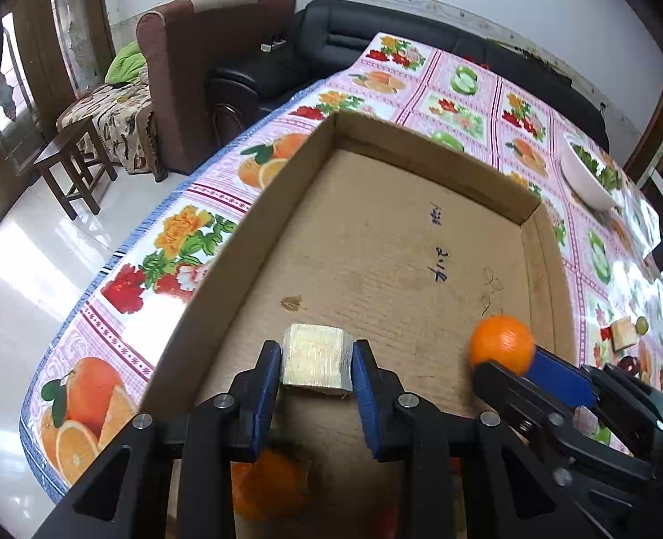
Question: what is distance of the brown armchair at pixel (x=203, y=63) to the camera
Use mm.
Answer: 865 mm from the camera.

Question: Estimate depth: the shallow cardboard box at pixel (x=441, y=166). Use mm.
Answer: 211 mm or so.

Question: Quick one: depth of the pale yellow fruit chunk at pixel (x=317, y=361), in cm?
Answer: Estimated at 10.3 cm.

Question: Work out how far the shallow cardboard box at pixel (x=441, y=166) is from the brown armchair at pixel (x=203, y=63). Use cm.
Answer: Estimated: 122.5 cm.

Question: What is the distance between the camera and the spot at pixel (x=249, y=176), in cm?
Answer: Roughly 19.9 cm.

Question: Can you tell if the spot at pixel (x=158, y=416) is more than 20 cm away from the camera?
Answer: No.

